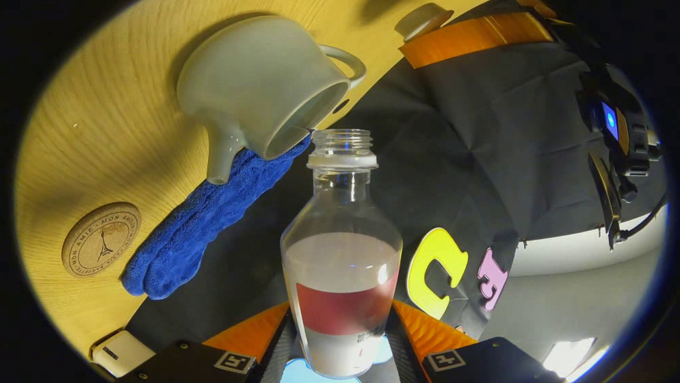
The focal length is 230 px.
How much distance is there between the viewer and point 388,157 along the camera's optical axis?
647 millimetres

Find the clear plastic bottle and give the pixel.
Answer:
(341,256)

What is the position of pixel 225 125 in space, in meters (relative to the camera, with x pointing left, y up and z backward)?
(0.044, 0.030, -0.074)

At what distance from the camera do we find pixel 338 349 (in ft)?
0.295

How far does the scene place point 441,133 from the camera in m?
0.646

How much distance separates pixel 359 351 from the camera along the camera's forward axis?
3.66 inches

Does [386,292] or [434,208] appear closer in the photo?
[386,292]

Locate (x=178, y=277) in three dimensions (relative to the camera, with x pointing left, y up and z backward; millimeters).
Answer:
(224, -130, -221)

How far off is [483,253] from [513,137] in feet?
1.763

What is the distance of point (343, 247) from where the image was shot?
83 millimetres

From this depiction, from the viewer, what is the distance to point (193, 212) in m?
0.189

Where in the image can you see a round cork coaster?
(102,239)

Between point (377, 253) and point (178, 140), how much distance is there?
0.501ft

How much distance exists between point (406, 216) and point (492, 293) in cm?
64.4

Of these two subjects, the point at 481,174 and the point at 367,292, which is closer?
the point at 367,292

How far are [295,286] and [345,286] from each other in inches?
0.92

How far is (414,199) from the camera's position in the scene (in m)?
0.661

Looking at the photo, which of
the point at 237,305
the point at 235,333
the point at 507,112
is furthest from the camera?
the point at 507,112

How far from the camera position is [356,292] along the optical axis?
0.079 meters
